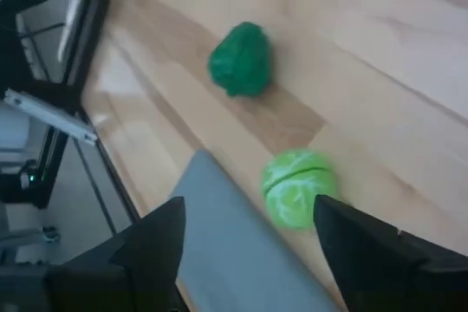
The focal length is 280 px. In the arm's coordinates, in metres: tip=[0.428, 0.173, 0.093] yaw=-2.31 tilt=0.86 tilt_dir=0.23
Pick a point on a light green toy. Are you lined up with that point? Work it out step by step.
Light green toy: at (297, 187)
Where the gripper would land if it went straight down: (349, 195)
Offset right in the picture ≈ -0.015 m
Offset up in the picture ≈ 0.006 m
Picture right, in the arm's axes = (cos(yaw), sin(yaw)) = (cos(-2.31), sin(-2.31)) = (-0.674, -0.739)
Picture up, in the arm's axes = (-sin(yaw), cos(yaw)) = (0.739, -0.674)
Move = offset right × picture right + offset up × picture up = -0.015 × (-0.674, -0.739) + 0.006 × (0.739, -0.674) = (0.015, 0.007) m
Goal = tip + move = (0.428, 0.173) + (0.015, 0.007) = (0.443, 0.180) m
Length of the move = √(0.015² + 0.007²) = 0.017 m
Lined up (within 0.02 m)? 0.017 < 0.02, so yes
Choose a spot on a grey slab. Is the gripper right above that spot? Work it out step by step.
Grey slab: at (240, 243)
Where the gripper would land if it went straight down: (349, 195)
Offset right in the picture ≈ -0.084 m
Offset up in the picture ≈ -0.041 m
Picture right, in the arm's axes = (cos(yaw), sin(yaw)) = (cos(-2.31), sin(-2.31)) = (-0.674, -0.739)
Picture up, in the arm's axes = (-sin(yaw), cos(yaw)) = (0.739, -0.674)
Move = offset right × picture right + offset up × picture up = -0.084 × (-0.674, -0.739) + (-0.041) × (0.739, -0.674) = (0.026, 0.090) m
Goal = tip + move = (0.428, 0.173) + (0.026, 0.090) = (0.454, 0.263) m
Length of the move = √(0.026² + 0.090²) = 0.094 m
Lined up (within 0.02 m)? 0.094 ≥ 0.02, so no
